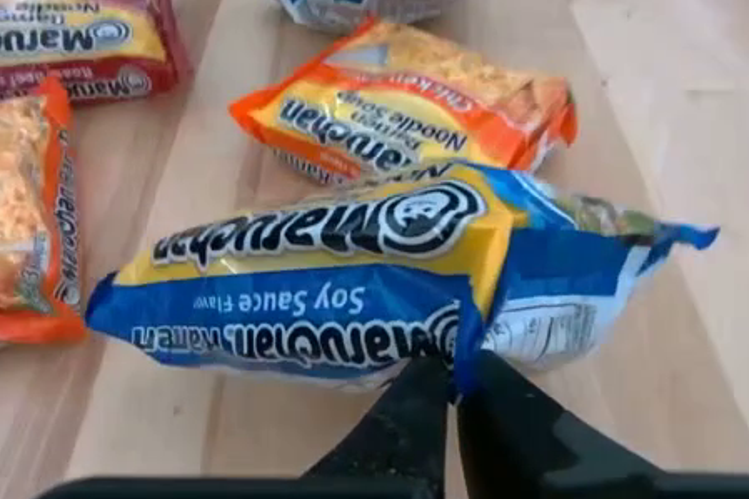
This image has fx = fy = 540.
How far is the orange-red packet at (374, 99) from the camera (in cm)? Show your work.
Real size ≈ 15.4 cm
Endpoints: (230, 107), (567, 89)
Apparent size = √((567 - 230)² + (107 - 89)²) = 337 px
Distance from the camera = focal length · real size / apparent size = 540 · 15.4 / 337 = 24.7 cm
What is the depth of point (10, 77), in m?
0.261
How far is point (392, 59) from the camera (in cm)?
26.9
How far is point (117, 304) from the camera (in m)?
0.142
